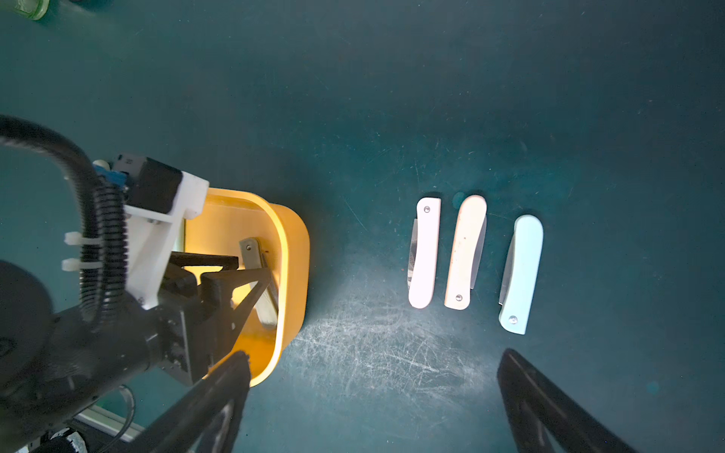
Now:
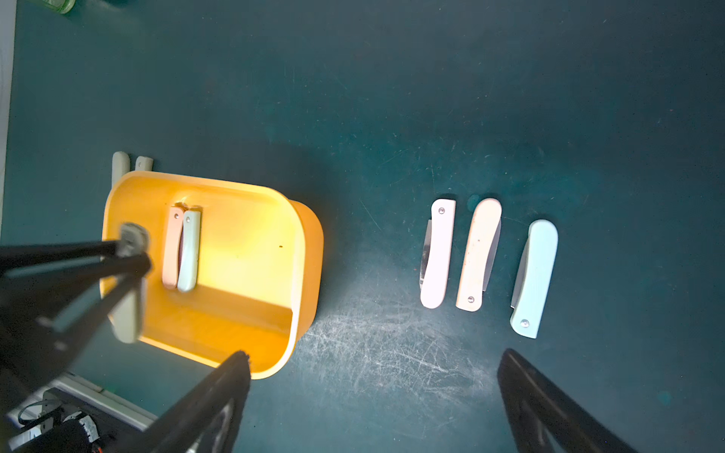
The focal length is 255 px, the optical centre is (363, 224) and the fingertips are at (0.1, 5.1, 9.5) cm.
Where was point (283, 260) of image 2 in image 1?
[270, 265]
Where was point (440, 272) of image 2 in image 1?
[427, 271]
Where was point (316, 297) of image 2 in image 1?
[304, 302]
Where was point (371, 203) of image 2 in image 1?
[357, 204]
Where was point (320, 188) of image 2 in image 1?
[304, 191]
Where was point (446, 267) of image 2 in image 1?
[433, 266]
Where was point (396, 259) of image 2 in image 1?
[384, 260]
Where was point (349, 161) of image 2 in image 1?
[333, 162]
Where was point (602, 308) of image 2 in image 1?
[588, 301]
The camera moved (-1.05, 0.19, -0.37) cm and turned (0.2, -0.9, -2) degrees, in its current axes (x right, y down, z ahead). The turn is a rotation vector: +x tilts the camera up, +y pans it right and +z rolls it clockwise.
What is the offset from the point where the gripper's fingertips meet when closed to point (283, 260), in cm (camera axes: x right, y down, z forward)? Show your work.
Same point in image 1: (270, 265)
Lens distortion: small
With the camera's turn undone = (270, 265) rotated by (-0.2, 0.9, 2) degrees = (273, 262)
Shift in x = 273 - 283 = -10 px
Pixels from centre = 273 - 363 = -90 px
Depth = (focal length * move right - pixels from centre * move ahead) / shift = (255 * (-1.05) - (-90) * (-0.37)) / (-10) = (-267.75 - 33.3) / (-10) = -301.05 / (-10) = 30.1 cm
Right of the camera ≈ -9.4 cm
Down from the camera ≈ 4.0 cm
From the fingertips = (right, down, depth) - fingertips = (-9.4, 4.0, 30.1) - (0.1, 5.1, 9.5) = (-9.5, -1.1, 20.6) cm
Between the fingers? no
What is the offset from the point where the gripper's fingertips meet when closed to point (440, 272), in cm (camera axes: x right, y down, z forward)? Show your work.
Same point in image 1: (427, 271)
Lens distortion: small
With the camera's turn undone = (427, 271) rotated by (-0.2, 0.9, 2) degrees = (430, 274)
Shift in x = 430 - 440 = -10 px
Pixels from centre = 430 - 363 = 67 px
Depth = (focal length * move right - pixels from centre * move ahead) / shift = (255 * (-1.05) - 67 * (-0.37)) / (-10) = (-267.75 - (-24.79)) / (-10) = -242.96 / (-10) = 24.3 cm
Right of the camera ≈ 7.3 cm
Down from the camera ≈ 4.3 cm
From the fingertips = (right, down, depth) - fingertips = (7.3, 4.3, 24.3) - (0.1, 5.1, 9.5) = (7.2, -0.8, 14.8) cm
Between the fingers? no
